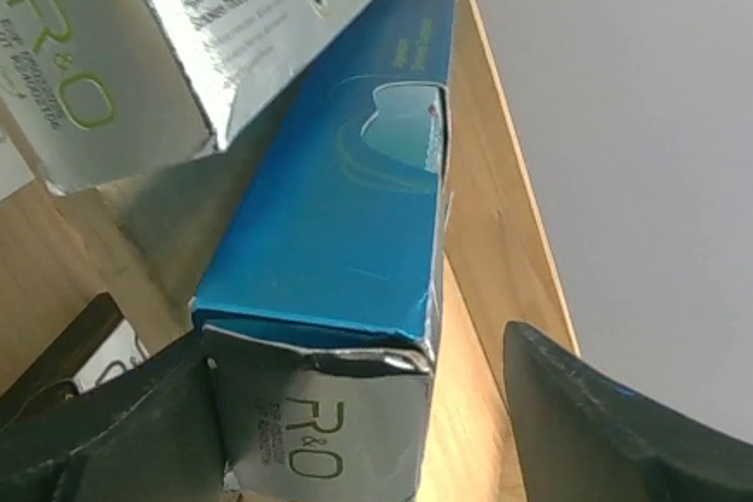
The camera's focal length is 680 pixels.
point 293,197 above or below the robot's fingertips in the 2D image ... above
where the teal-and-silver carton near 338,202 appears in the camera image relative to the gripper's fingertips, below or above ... above
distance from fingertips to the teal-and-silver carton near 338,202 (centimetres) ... 3.2
